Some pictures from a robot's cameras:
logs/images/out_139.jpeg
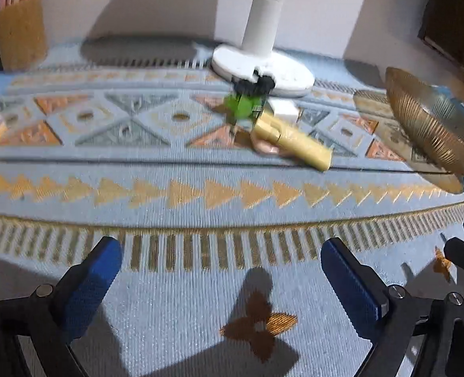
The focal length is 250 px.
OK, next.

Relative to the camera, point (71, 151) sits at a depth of 17.5 cm.
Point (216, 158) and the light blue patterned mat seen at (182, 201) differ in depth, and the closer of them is the light blue patterned mat seen at (182, 201).
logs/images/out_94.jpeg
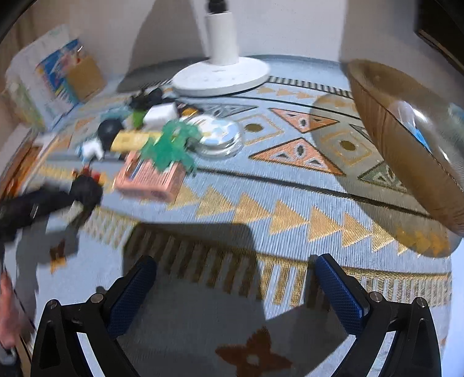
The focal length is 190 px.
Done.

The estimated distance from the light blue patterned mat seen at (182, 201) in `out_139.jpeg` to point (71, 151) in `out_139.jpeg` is 11.0 cm.
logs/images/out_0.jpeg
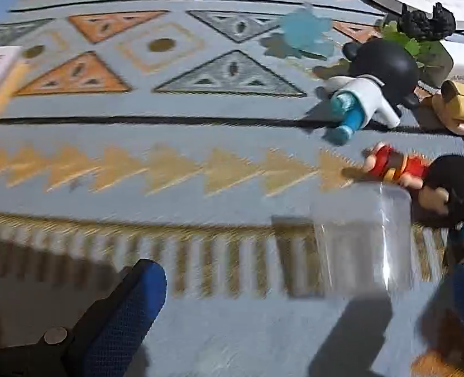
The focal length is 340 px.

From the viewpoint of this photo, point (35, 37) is 21.5 cm away.
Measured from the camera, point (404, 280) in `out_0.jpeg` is 13.1 cm away.
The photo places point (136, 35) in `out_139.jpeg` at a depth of 34.6 cm.
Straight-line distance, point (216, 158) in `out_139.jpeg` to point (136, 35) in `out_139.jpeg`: 32.2 cm.
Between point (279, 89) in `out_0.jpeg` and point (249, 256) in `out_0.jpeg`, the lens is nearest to point (249, 256) in `out_0.jpeg`.
